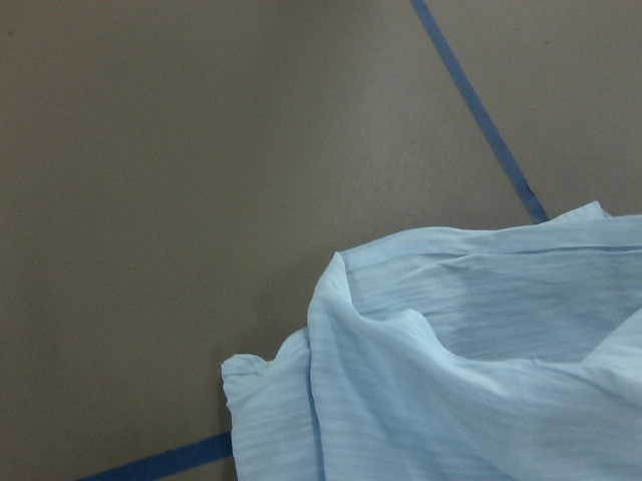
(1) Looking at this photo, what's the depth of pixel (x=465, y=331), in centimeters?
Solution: 22.8
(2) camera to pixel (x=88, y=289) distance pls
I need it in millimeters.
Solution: 234
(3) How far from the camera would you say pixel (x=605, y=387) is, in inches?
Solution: 6.5
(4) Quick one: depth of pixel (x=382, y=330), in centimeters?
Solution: 18.6
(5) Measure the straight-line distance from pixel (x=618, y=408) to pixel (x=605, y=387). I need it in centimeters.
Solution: 0.9
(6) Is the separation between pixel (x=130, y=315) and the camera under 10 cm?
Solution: no
